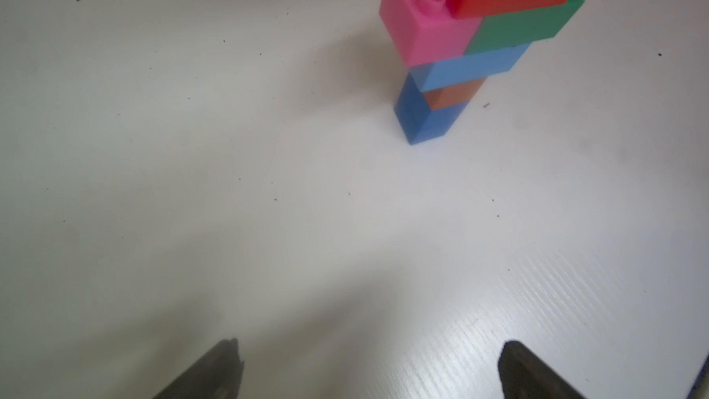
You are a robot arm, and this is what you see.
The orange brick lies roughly 5.4 in from the fingertips.
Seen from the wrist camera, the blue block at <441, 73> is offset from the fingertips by 1.4 in to the right.
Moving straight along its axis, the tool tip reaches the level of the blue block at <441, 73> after 3.2 in.
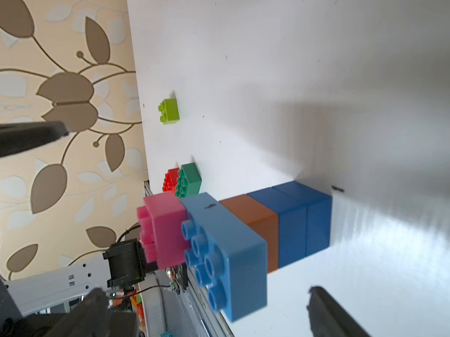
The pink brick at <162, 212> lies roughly 1.9 in from the fingertips.
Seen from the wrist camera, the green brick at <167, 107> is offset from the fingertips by 2.0 in to the left.
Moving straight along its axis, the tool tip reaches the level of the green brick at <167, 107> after 11.2 in.
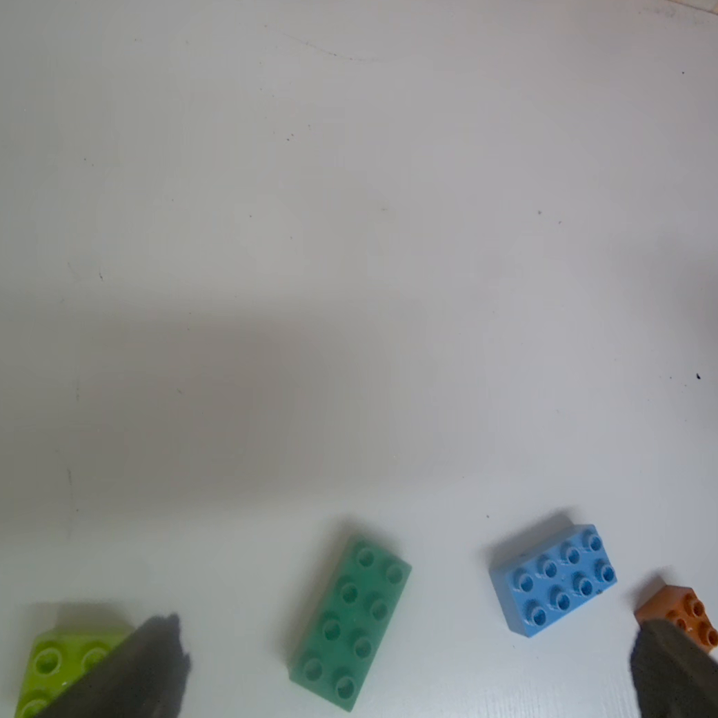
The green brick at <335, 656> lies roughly 5.2 in from the fingertips.
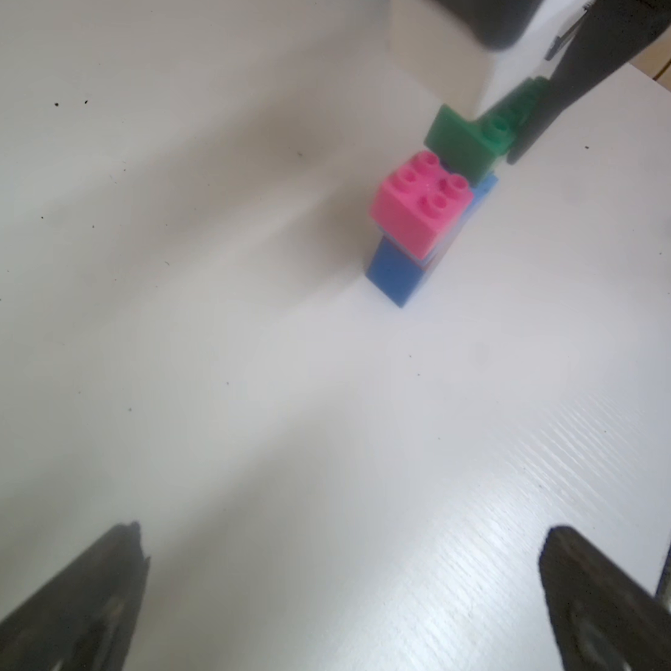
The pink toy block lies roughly 4.9 in from the fingertips.
